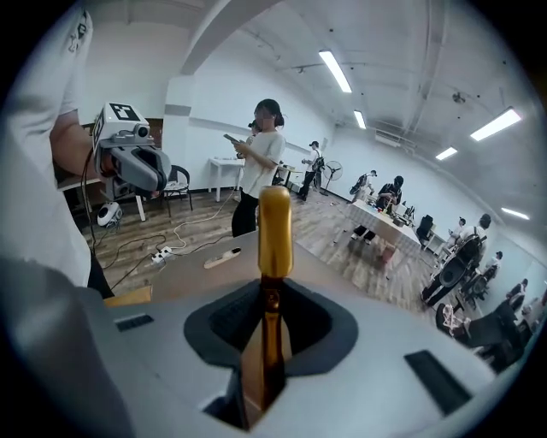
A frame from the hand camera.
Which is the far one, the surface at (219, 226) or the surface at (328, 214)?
the surface at (328, 214)
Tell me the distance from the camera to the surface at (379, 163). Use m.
about 3.76 metres
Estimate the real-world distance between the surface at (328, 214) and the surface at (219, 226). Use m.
about 2.70 metres
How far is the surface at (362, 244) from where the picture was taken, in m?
about 2.31 metres
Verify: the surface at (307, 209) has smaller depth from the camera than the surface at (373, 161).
yes
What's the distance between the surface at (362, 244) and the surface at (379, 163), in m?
about 3.55 metres
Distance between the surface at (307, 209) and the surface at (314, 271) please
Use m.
about 3.11 metres
